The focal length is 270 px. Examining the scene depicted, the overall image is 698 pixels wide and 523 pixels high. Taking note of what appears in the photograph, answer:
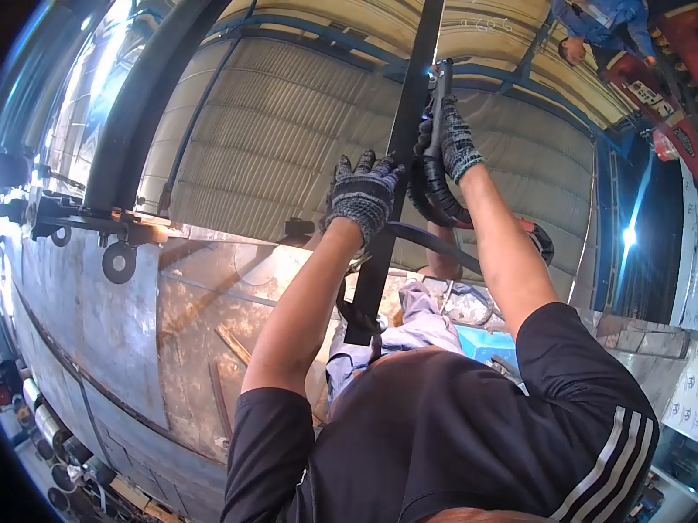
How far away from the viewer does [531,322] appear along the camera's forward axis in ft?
0.827

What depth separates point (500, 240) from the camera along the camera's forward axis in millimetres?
345

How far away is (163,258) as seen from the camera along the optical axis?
4.901ft

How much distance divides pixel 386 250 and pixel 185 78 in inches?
29.81

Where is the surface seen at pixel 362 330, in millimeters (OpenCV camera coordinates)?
(26, 138, 525)

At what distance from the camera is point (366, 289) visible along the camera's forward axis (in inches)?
19.91

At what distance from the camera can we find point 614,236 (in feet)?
3.948

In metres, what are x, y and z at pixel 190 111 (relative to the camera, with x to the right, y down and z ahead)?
(-0.506, -0.452, 0.623)

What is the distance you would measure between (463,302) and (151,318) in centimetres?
208.3

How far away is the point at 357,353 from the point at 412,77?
663 mm

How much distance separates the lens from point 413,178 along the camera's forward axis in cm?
55.8

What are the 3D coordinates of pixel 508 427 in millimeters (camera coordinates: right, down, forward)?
(124, 137, 156)

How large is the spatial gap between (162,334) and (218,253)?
813 mm

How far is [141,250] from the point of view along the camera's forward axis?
1459 mm

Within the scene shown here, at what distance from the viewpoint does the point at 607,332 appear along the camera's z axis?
1.420m

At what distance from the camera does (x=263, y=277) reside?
145.0 centimetres

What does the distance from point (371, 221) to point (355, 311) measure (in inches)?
7.46
